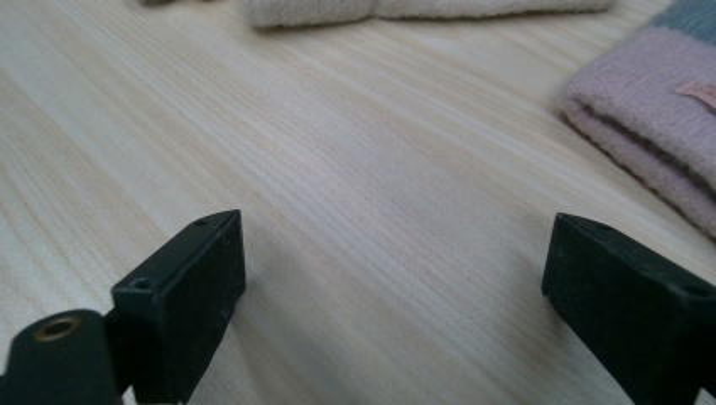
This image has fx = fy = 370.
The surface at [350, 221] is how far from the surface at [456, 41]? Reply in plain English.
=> The distance from the surface at [456, 41] to the surface at [350, 221] is 9.3cm.
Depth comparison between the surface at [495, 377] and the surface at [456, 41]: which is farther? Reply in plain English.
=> Between the surface at [456, 41] and the surface at [495, 377], the one that lies farther from the camera is the surface at [456, 41].
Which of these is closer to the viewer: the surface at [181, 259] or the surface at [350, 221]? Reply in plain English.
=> Of the surface at [181, 259] and the surface at [350, 221], the shallower in depth is the surface at [181, 259].
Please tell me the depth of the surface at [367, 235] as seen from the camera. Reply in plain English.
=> Measured from the camera, the surface at [367, 235] is 10.8cm away.
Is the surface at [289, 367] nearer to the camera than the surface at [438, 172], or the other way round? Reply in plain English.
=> When the surface at [438, 172] and the surface at [289, 367] are compared by distance to the camera, the closer is the surface at [289, 367].
